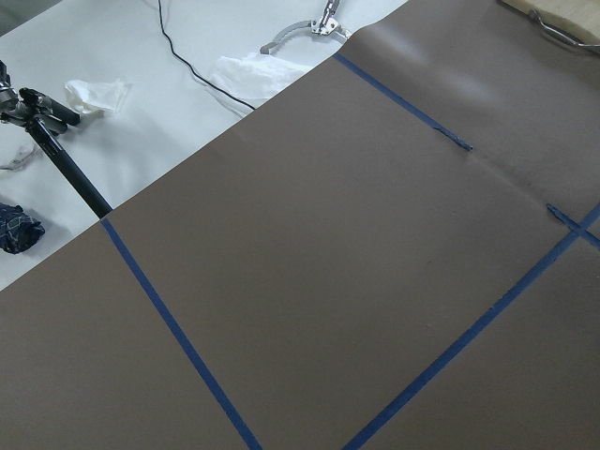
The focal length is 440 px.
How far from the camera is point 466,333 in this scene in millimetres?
435

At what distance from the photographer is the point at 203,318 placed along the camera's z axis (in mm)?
481

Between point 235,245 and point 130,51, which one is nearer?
point 235,245

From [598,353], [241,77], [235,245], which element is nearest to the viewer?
[598,353]

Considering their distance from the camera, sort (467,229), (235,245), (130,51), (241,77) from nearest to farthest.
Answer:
(467,229) → (235,245) → (241,77) → (130,51)

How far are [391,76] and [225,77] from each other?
322mm

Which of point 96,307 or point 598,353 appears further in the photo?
point 96,307

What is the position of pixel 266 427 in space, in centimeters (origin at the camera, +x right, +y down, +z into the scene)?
(-3.3, 19.4, 42.1)

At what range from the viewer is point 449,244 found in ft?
1.575

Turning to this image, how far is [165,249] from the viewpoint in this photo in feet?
1.731

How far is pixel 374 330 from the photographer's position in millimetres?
449

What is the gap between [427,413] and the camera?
0.407m

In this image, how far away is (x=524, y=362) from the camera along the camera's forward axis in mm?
415

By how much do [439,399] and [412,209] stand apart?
20.6 centimetres

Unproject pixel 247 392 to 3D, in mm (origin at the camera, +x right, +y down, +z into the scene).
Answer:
(-53, 166, 439)

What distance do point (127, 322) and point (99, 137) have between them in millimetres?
412

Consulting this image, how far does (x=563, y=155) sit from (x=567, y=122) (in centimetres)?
5.0

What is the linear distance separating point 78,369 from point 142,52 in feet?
2.066

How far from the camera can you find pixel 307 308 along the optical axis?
0.470 metres

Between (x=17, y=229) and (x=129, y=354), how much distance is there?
1.028 feet

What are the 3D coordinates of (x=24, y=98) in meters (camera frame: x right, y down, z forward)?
(-0.372, -0.174, 0.586)

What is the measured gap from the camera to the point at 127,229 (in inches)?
21.60
